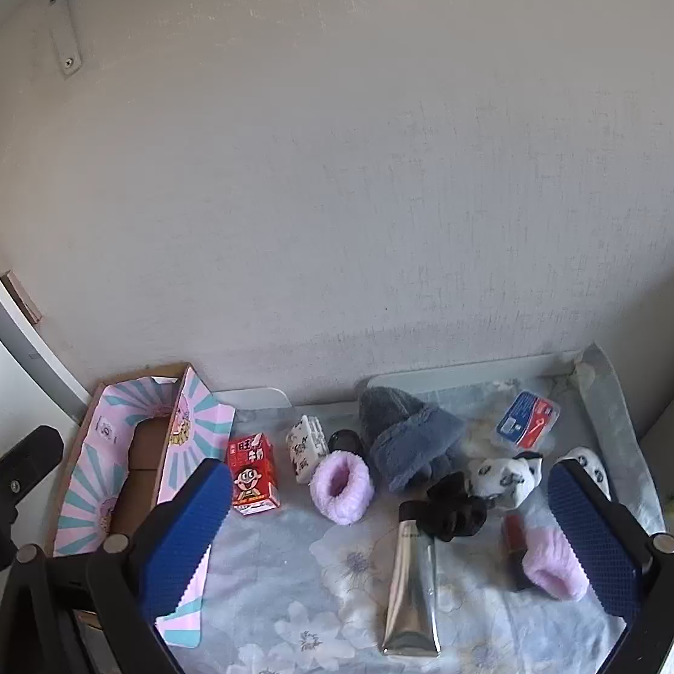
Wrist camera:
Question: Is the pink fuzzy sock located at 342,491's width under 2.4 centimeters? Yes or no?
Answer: no

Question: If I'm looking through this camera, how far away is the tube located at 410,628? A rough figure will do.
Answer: ~25 centimeters

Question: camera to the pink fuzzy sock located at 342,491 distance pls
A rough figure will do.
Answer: ~33 centimeters

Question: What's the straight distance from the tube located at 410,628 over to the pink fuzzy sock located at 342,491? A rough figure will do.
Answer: ~14 centimeters

